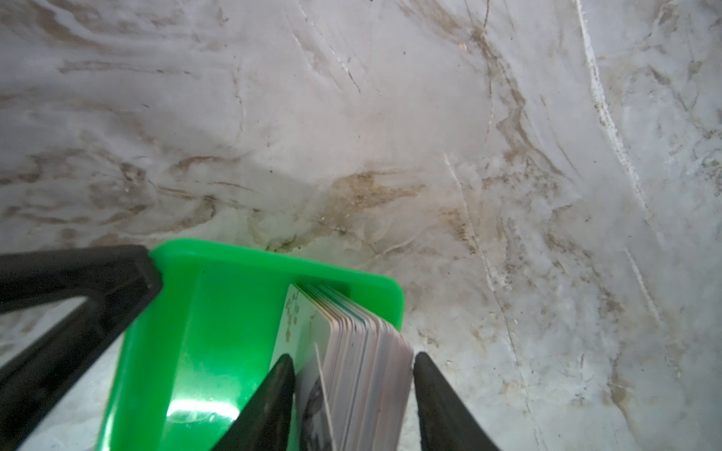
fingertip-to-glossy green plastic tray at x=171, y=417 lateral offset (centimetres; use signs: + is left)	8.2
the glossy green plastic tray depth (from camera) (centimetres)	11.2
